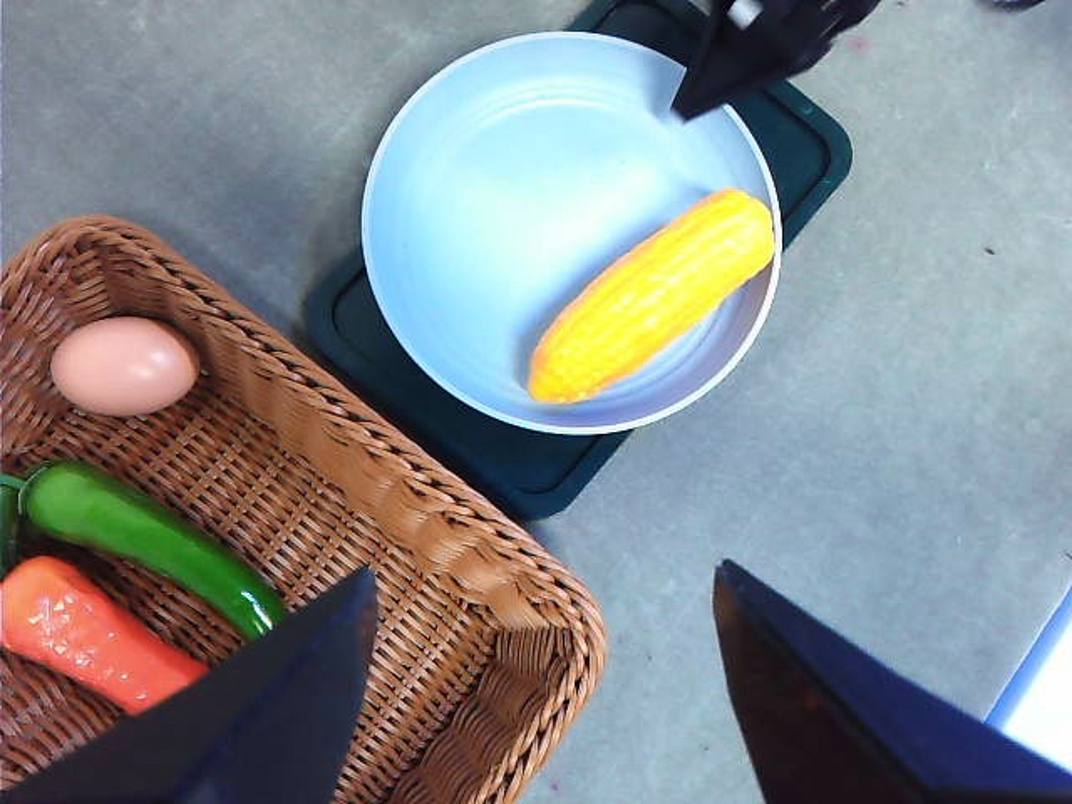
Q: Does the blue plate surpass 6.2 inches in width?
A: yes
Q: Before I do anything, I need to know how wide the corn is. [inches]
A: 1.8
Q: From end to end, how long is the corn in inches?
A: 5.5
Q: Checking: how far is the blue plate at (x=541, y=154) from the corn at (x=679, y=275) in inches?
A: 4.4
